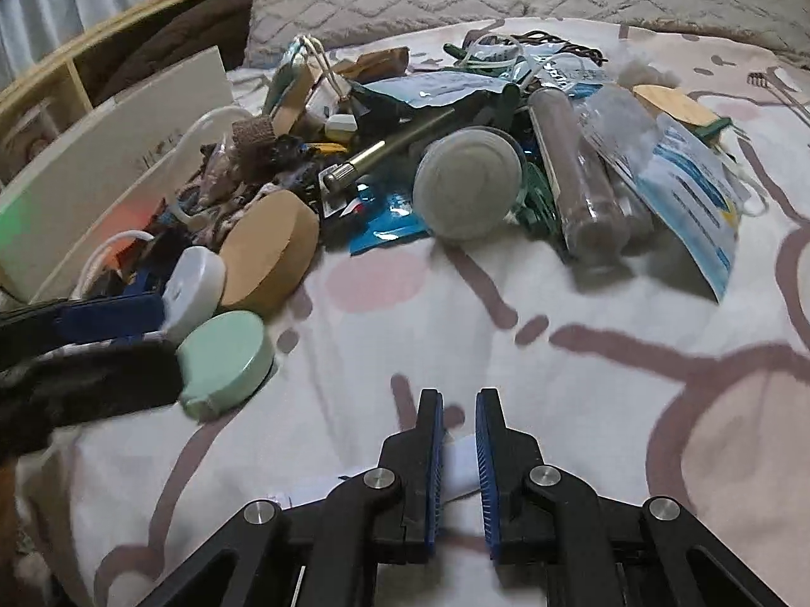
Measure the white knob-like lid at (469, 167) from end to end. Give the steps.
Actual size ≈ 4.7 cm
Opposite edges: (464, 242), (473, 127)
Apparent size = sqrt((473 - 464)^2 + (242 - 127)^2) = 115 px
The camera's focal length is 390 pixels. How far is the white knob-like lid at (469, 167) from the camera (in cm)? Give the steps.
Distance = focal length * actual size / apparent size = 390 * 4.7 / 115 = 15.9 cm
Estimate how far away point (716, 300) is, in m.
0.11
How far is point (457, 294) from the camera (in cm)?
13.9
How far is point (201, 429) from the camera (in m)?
0.11
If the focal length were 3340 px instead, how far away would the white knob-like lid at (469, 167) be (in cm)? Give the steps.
Distance = focal length * actual size / apparent size = 3340 * 4.7 / 115 = 136.5 cm
